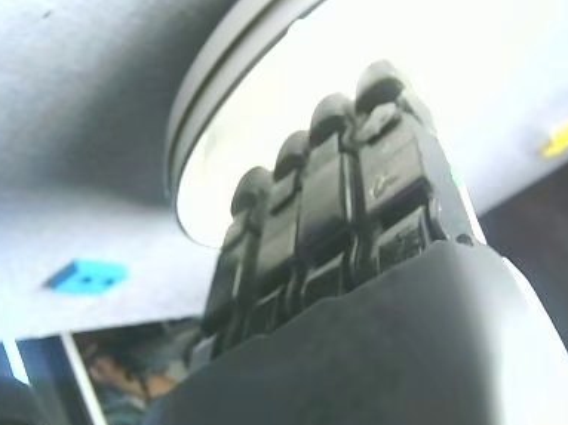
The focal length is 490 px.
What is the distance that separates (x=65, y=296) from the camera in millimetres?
302

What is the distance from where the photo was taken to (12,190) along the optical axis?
0.632 feet

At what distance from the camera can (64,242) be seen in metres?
0.247

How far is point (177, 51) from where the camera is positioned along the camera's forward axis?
0.179 metres

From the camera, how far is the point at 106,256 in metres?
0.285

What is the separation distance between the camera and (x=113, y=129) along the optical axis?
7.65 inches

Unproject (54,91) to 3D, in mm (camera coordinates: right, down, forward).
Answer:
(-77, -41, 164)

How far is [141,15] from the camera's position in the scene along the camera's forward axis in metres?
0.158

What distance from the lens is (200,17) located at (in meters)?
0.172

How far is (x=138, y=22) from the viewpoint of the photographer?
16.0cm

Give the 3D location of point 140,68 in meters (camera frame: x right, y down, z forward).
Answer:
(-0.051, -0.051, 0.176)

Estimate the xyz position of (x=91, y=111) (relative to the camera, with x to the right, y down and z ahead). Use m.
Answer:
(-0.072, -0.037, 0.181)
